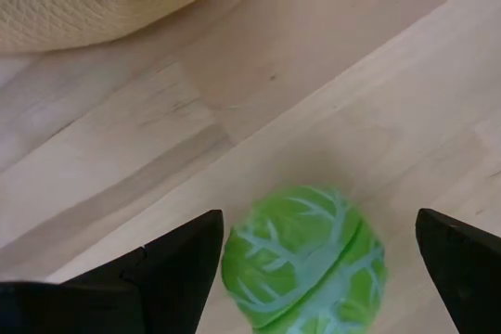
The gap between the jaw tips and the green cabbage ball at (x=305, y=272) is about 3 cm.
